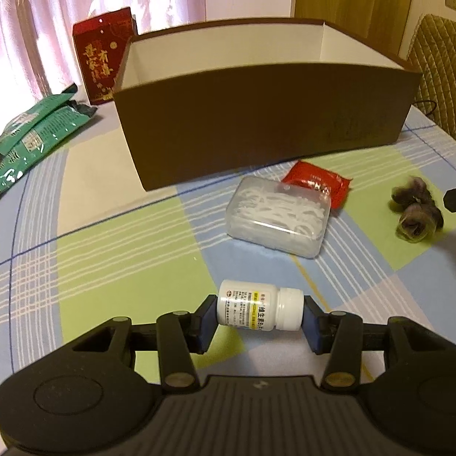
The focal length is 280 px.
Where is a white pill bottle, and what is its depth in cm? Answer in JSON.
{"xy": [255, 308], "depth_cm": 13.2}
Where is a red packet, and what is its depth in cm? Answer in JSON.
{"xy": [317, 180], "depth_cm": 26.0}
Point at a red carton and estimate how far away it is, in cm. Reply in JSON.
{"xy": [101, 55], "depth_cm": 31.8}
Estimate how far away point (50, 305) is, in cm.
19.1
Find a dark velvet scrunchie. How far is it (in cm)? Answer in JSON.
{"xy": [415, 213], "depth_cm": 21.8}
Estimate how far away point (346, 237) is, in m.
0.247
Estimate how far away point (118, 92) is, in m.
0.175
